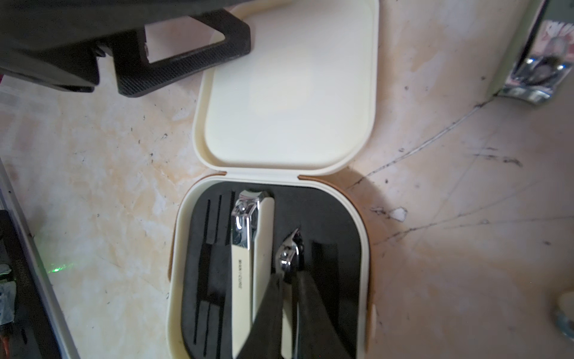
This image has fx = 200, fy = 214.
Judging by the wrist camera, the tool tip reaches alignment with the small silver clipper at x=290, y=245 by moving up.
The left-right offset of the large cream-handled clipper at x=242, y=264 with respect to the end effector is 0.9 inches to the left.
Along the tool axis, the large cream-handled clipper at x=242, y=264 sits beyond the tool tip by 0.4 inches.
